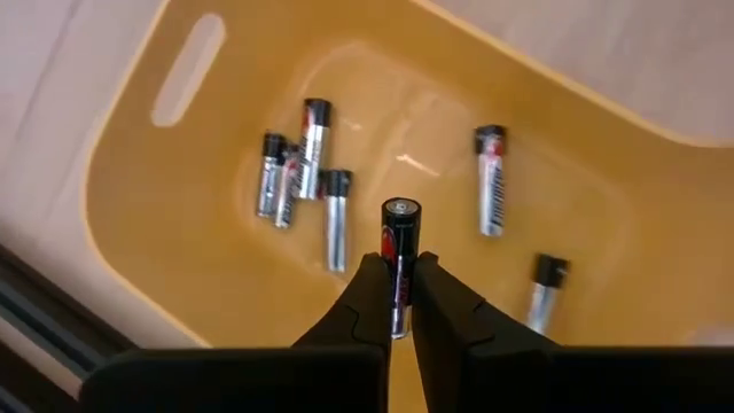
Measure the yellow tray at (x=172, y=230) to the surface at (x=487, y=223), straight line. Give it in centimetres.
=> 15 cm.
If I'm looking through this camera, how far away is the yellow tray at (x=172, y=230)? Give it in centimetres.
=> 17 cm.
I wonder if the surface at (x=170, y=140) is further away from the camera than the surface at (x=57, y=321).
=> No.
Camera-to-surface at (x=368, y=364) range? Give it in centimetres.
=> 3 cm.
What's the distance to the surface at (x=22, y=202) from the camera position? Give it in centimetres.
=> 24 cm.
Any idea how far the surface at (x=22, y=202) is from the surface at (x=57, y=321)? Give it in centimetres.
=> 9 cm.
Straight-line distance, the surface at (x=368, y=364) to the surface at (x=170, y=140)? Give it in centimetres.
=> 16 cm.
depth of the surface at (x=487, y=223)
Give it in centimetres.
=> 18 cm.
